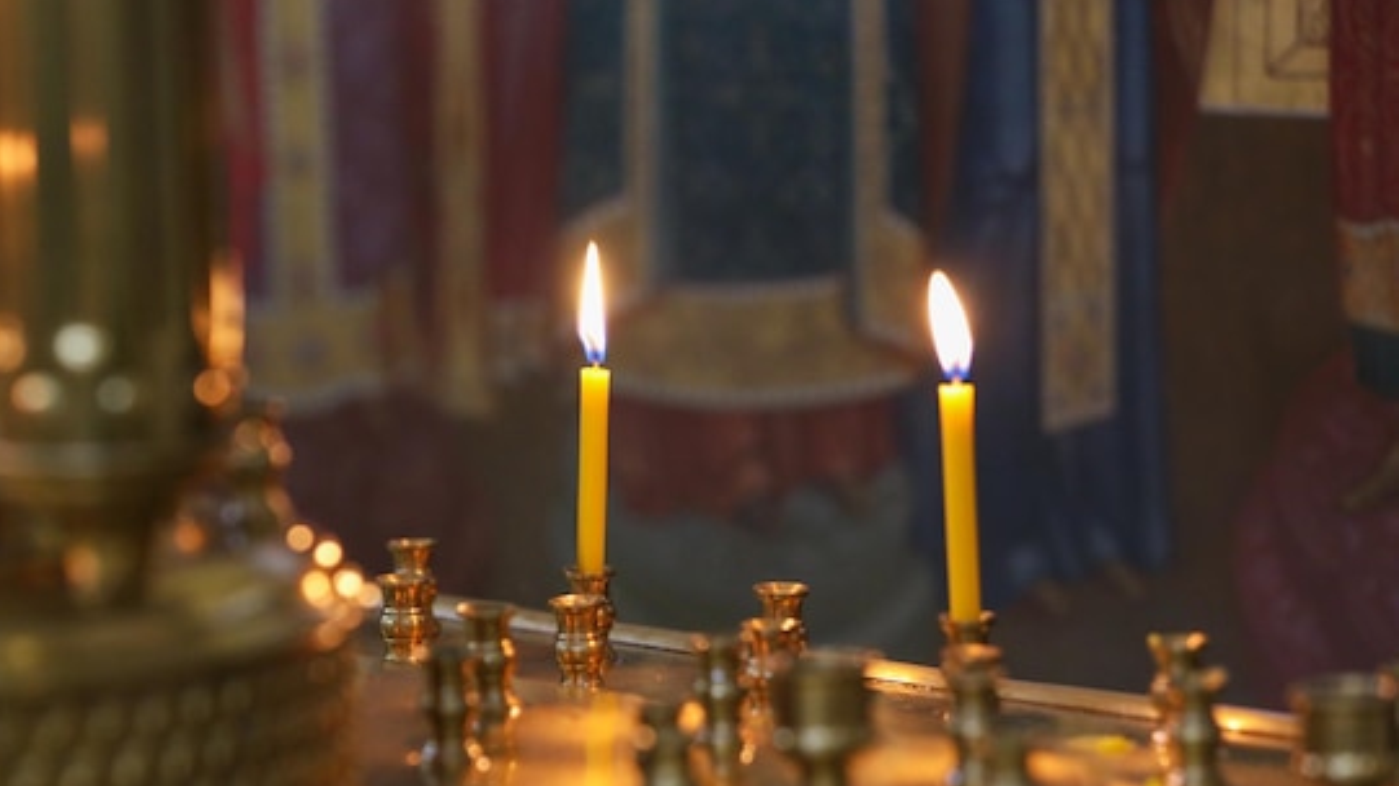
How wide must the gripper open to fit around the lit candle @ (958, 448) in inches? 0.3 inches
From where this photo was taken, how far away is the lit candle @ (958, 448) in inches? 41.0 inches
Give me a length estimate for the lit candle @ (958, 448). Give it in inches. 3.4 inches
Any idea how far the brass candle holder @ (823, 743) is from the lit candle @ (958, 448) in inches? 8.8 inches
